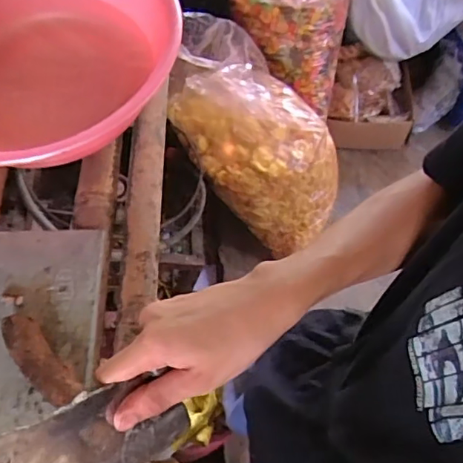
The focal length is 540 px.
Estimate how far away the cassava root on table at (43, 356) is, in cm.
59.4
